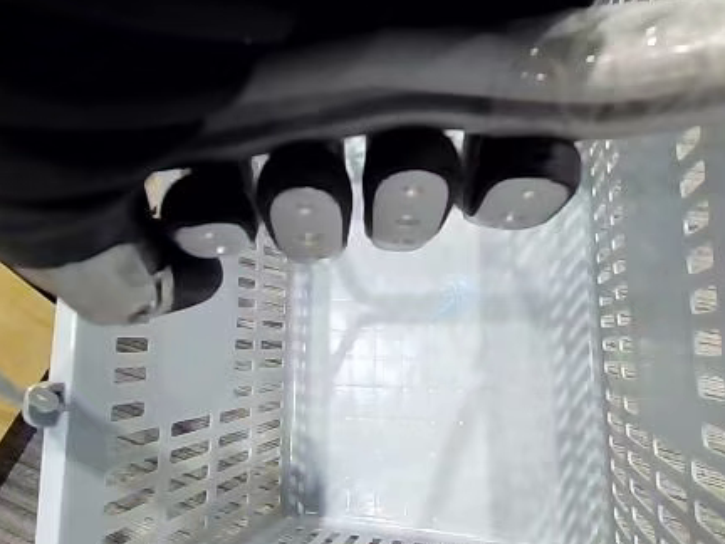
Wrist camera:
Prompt: How far do you reckon the surface at (267, 504) is from the basket at (655, 350), in inches? Round it.
Response: 10 inches

Prompt: How far do you reckon the surface at (462, 398) is from the surface at (247, 423), in inches? Round it.
Response: 6 inches

Prompt: How far do you reckon the surface at (682, 437) is from the surface at (554, 227), in inches? Round it.
Response: 7 inches

